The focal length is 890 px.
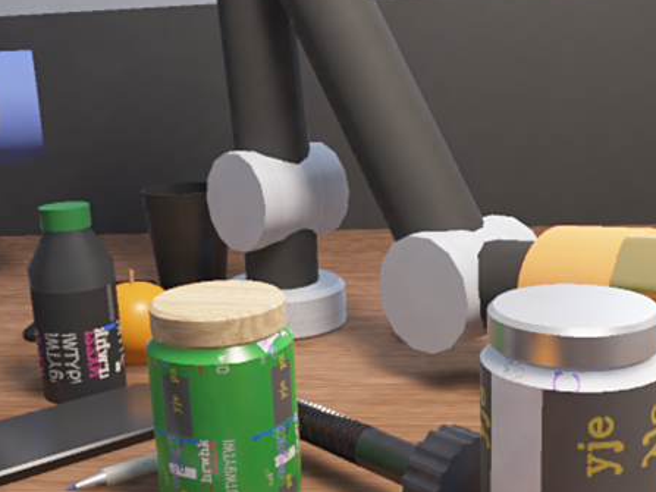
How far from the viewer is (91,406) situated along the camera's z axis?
51.7 cm

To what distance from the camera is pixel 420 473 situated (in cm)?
35.8

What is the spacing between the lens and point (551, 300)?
32.1 centimetres

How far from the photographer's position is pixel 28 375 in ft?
1.97

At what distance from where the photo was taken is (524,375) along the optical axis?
298 mm

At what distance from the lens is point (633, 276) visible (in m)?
0.41

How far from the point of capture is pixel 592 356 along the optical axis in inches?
11.32

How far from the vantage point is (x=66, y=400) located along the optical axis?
1.776ft

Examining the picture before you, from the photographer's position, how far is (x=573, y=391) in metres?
0.29
